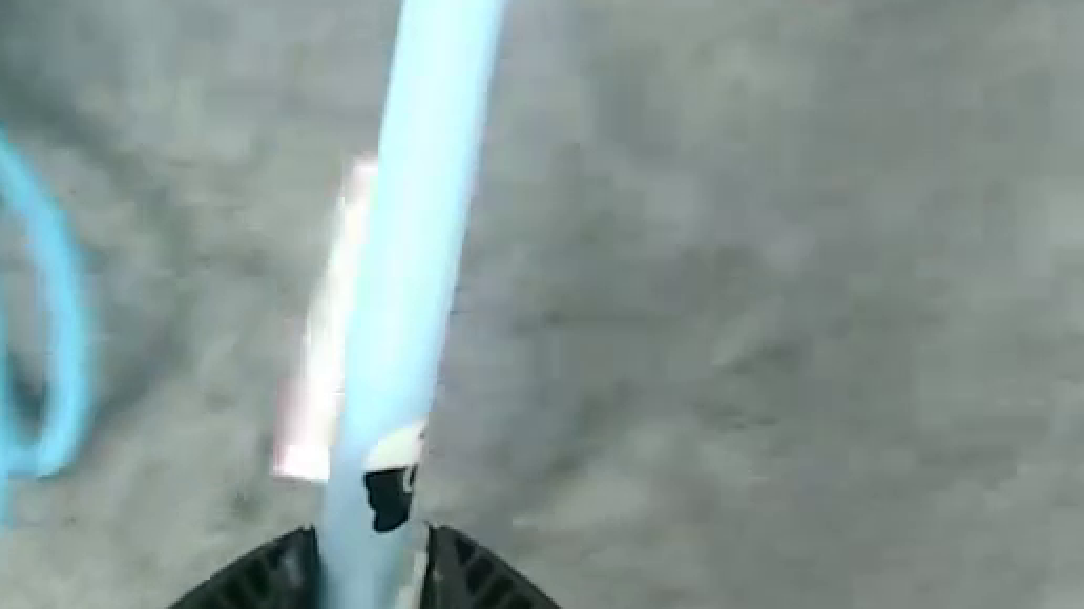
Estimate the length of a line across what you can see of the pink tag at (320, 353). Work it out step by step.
Physical span ≈ 6.7 cm
Endpoints: (296, 477), (360, 158)
Span in pixels = √((360 − 296)² + (477 − 158)²) = 325 px
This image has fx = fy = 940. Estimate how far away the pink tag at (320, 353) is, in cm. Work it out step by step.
Distance from the camera = focal length × physical span ÷ span in pixels = 940 × 6.7 ÷ 325 = 19.4 cm
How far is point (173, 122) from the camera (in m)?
0.188
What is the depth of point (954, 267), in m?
0.194
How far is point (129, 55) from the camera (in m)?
0.185
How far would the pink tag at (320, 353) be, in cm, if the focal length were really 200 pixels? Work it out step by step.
Distance from the camera = focal length × physical span ÷ span in pixels = 200 × 6.7 ÷ 325 = 4.1 cm
